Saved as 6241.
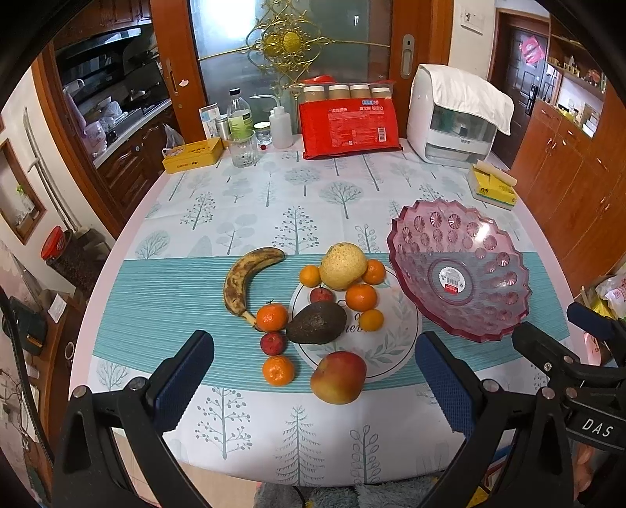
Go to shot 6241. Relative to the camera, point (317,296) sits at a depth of 347 millimeters.
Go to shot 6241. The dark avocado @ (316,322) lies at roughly 303 millimeters from the camera.
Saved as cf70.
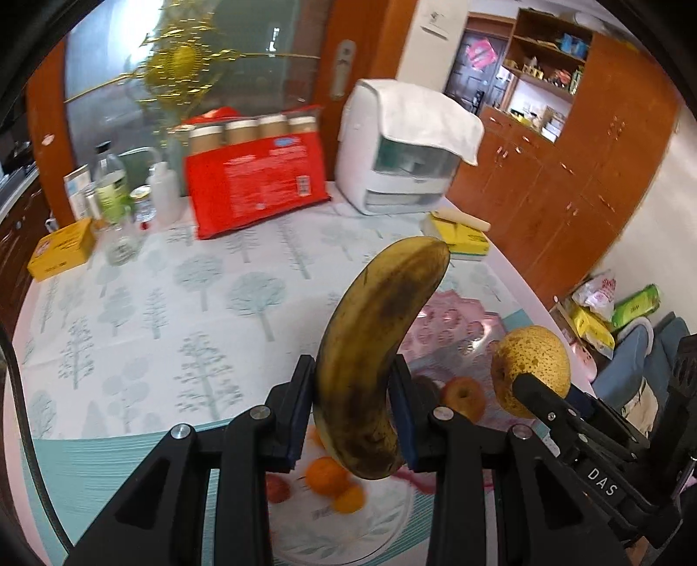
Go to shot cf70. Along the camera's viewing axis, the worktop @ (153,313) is 328 millimeters out.
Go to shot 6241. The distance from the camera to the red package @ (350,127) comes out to 558 millimeters.
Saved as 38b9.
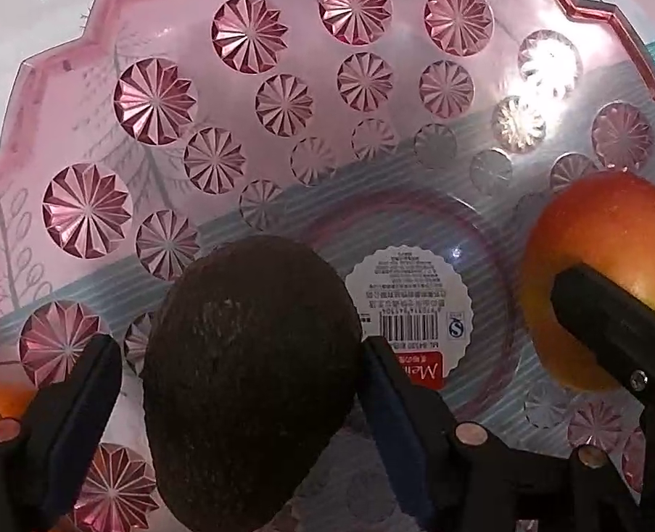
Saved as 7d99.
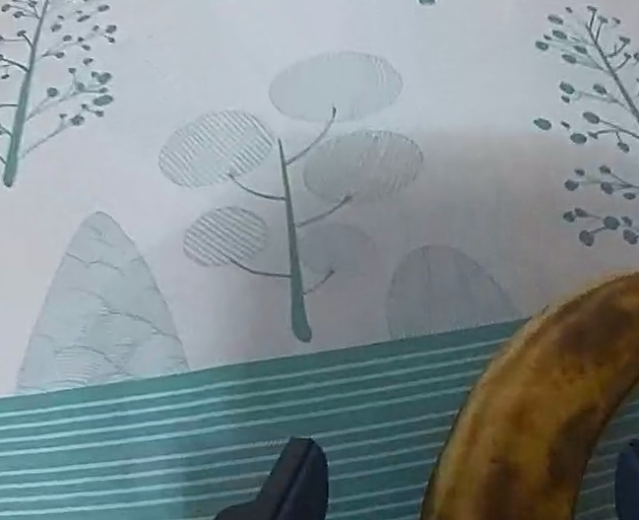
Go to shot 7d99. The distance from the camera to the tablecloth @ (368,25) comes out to 217 millimeters.
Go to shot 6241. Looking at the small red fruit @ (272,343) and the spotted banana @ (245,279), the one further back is the spotted banana.
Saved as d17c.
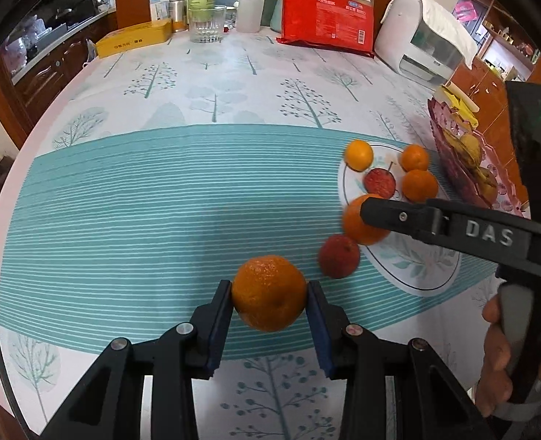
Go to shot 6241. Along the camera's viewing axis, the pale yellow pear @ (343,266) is 332 millimeters out.
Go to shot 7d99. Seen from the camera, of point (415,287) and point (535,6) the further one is point (535,6).
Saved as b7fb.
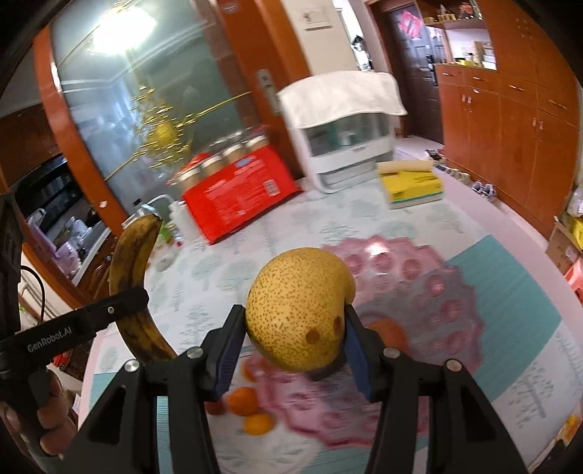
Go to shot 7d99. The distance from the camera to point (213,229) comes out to 180 millimeters.
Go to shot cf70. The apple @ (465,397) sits 282 millimeters from the camera.
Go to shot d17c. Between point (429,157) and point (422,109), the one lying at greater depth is point (422,109).
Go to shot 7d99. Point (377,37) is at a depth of 213 millimeters.
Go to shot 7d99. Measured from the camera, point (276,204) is 182 millimeters away.
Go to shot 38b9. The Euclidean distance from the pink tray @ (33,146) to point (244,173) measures 76 millimeters.
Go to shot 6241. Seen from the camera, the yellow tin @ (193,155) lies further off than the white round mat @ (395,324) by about 266 millimeters.
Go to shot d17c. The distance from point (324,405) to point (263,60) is 487 millimeters.
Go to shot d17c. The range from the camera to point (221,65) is 310 millimeters.
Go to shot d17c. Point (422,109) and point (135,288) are 606 millimeters apart.
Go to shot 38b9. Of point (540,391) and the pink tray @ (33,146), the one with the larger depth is point (540,391).
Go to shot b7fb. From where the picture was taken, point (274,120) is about 599 millimeters away.
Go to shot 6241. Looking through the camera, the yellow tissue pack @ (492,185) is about 474 millimeters away.
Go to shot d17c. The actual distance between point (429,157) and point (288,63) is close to 302 millimeters.
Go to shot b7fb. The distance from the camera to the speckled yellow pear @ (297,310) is 97 millimeters.
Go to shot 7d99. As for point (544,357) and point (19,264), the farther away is point (19,264).
